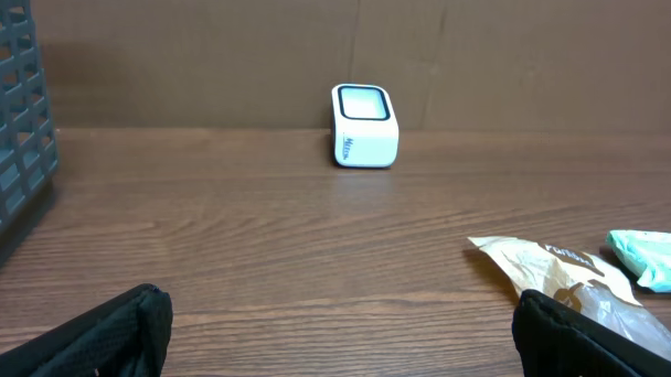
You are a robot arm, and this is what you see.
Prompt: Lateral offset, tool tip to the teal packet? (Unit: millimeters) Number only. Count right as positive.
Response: 317

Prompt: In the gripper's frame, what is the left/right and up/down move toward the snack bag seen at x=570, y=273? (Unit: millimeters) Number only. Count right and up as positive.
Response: [191, -126]

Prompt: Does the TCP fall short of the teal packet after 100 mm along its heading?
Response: yes

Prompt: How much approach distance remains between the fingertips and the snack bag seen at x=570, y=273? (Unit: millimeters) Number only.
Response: 158

